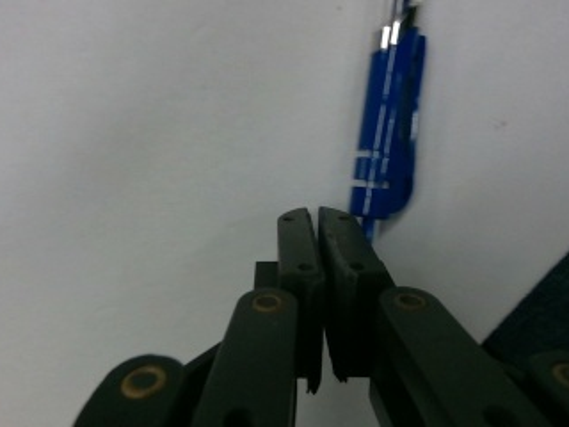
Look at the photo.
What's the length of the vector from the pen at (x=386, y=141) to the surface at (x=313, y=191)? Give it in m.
Approx. 0.025 meters
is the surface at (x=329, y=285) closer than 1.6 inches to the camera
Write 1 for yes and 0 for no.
0
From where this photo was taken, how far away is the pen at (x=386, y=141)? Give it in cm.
Approx. 10.5 centimeters
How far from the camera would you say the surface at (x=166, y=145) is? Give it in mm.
Approx. 120 millimeters
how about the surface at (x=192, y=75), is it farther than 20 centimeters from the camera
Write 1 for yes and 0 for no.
0
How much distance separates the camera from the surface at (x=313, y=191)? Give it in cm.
Approx. 11.3 centimeters
